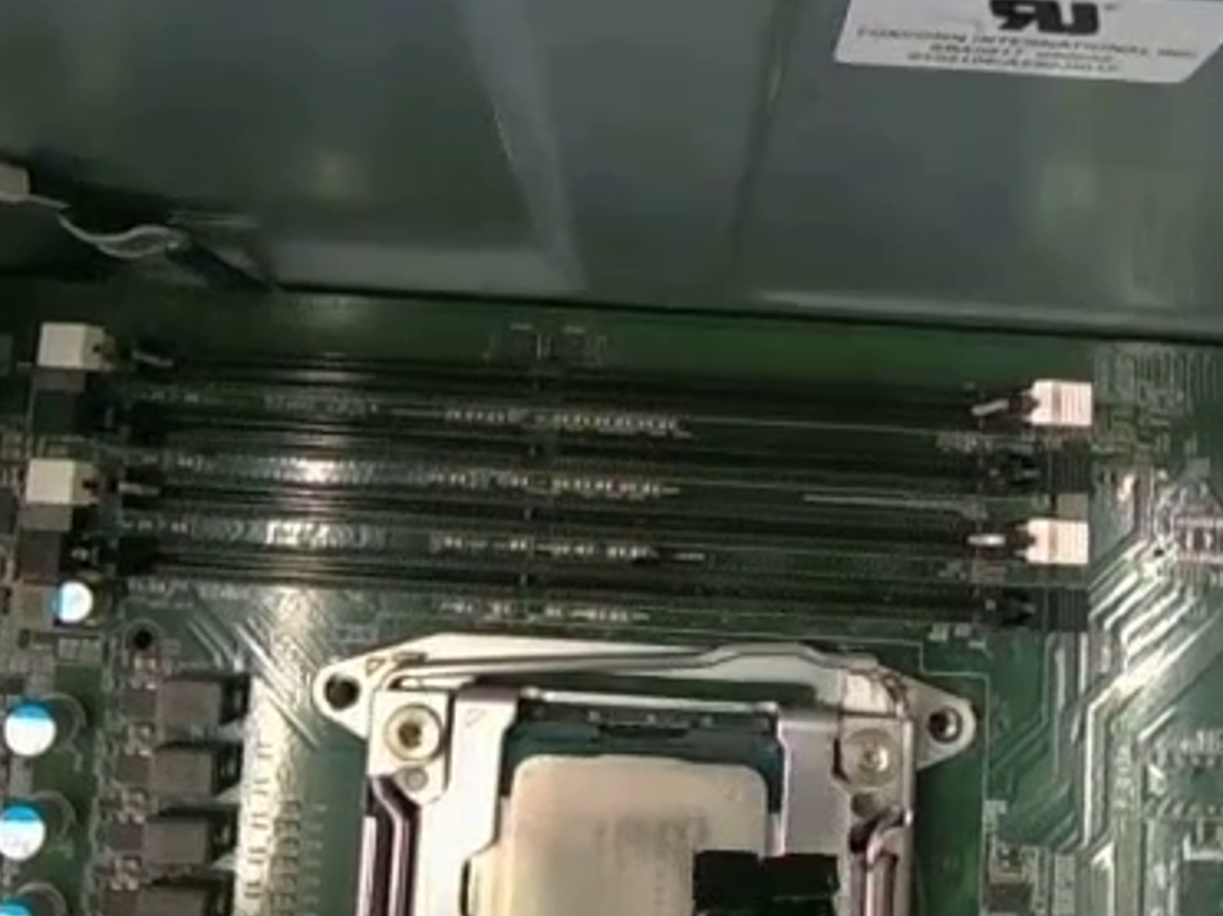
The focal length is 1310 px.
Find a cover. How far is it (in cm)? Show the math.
Pixel: (433, 828)
Opposite edges: (363, 837), (910, 829)
Size in pixels = √((910 - 363)² + (837 - 829)²) = 547 px
True size ≈ 8.2 cm
Depth = focal length × true size / size in pixels = 1310 × 8.2 / 547 = 19.6 cm
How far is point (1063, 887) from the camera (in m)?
0.20
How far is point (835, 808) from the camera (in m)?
0.20
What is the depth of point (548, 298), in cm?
21.1
